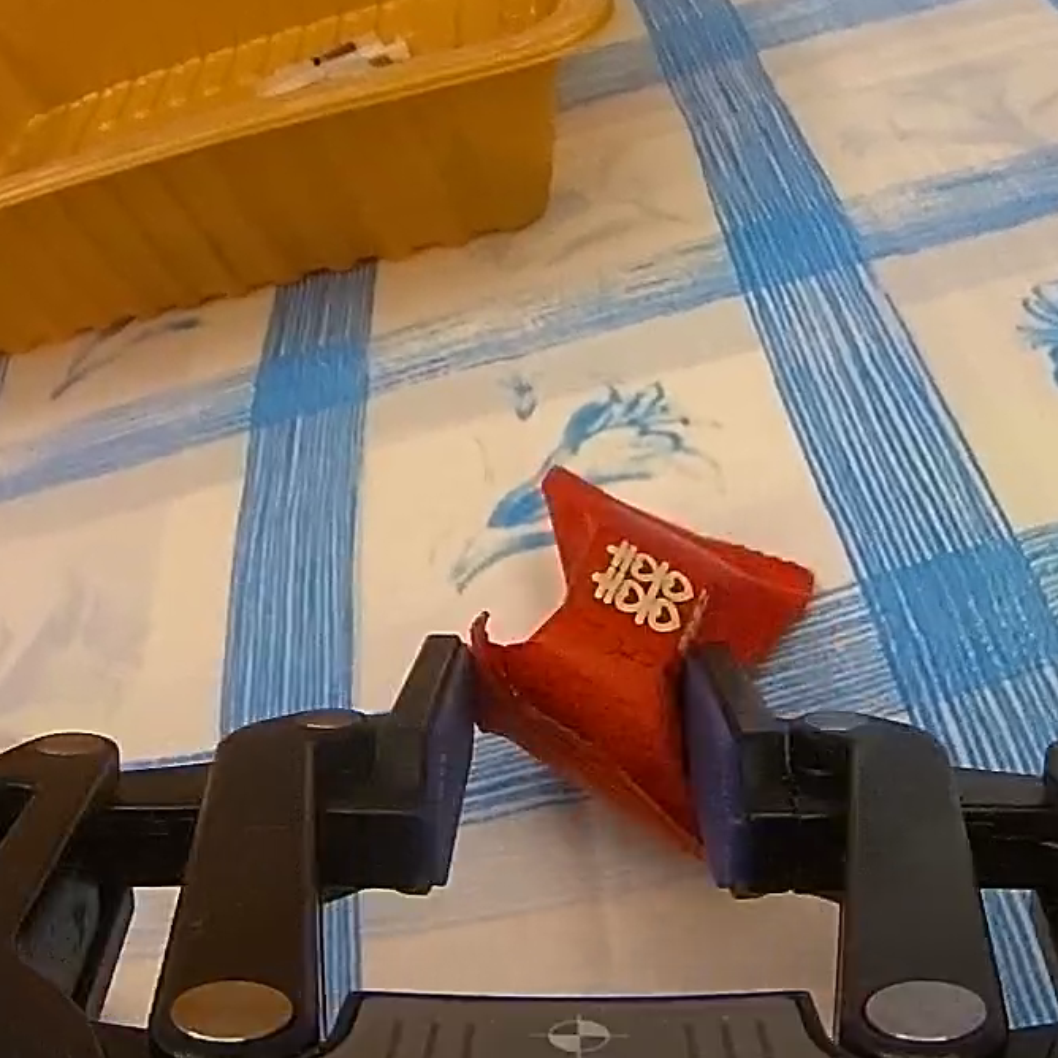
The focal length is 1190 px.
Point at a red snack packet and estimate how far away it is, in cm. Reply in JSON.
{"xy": [583, 694], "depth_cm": 13.9}
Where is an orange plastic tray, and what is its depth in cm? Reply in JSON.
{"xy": [38, 94], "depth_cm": 43.4}
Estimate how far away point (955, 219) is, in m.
0.259
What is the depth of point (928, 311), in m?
0.239
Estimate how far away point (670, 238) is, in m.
0.282
